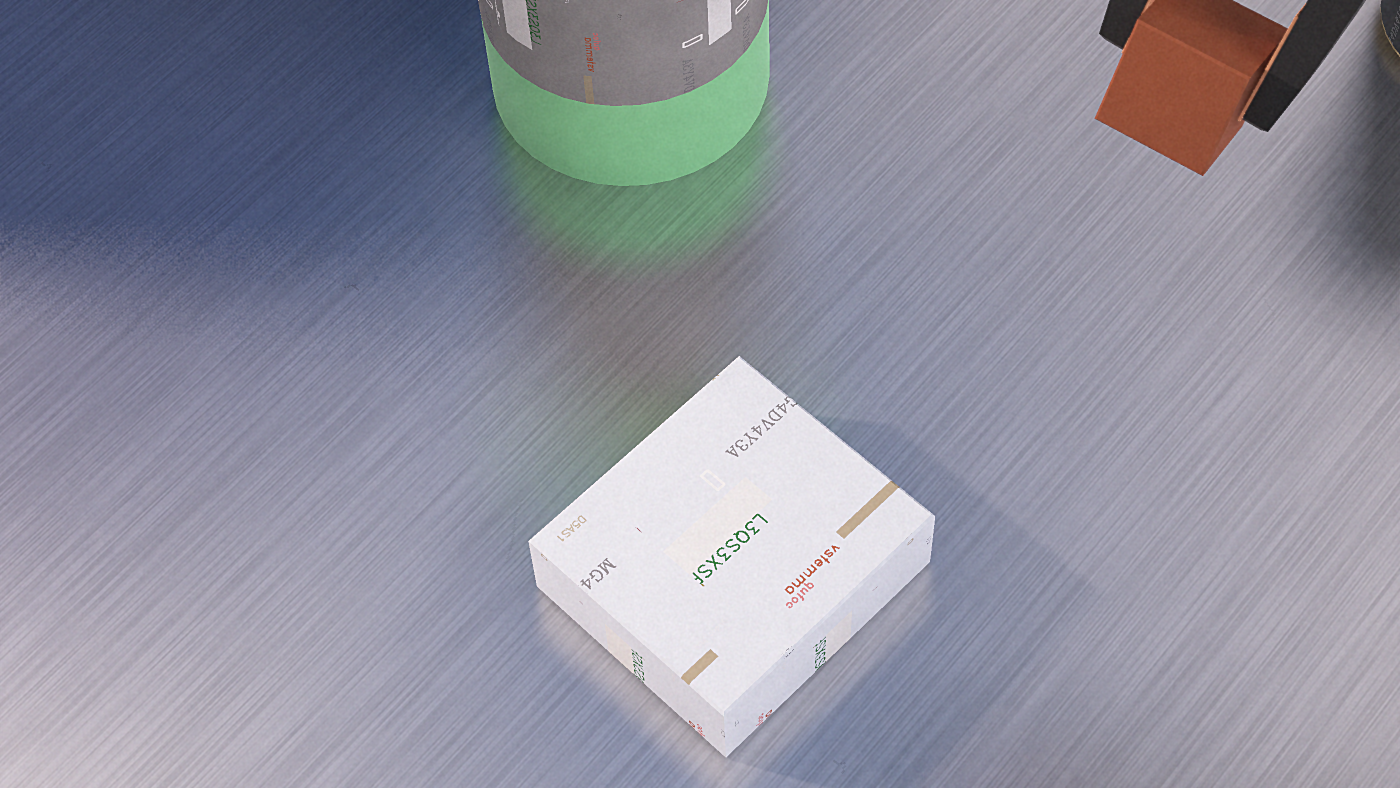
Camera-to-box seen at (732,553) range (centimeters)? Roughly is fine.
66 cm
From the viewpoint of this shot, is point (1225,633) under 29 cm away? Write 1 for yes and 0 for no.
0
From the camera, how far is the cube seen at (1189,77) (centimeters)? Roughly is fine.
48 cm
Any idea how far the cube seen at (1189,77) is from the box seen at (732,553) (centimeters)? Roughly is fine.
22 cm
What's the distance from my viewpoint to point (686,76) (centimeters)? Roughly is fine.
72 cm
Distance from point (900,525) to point (823,592) (centimeters)? Roughly is fine.
3 cm
camera to point (900,525) distance pls
I need it in centimeters. Roughly is fine.
66 cm
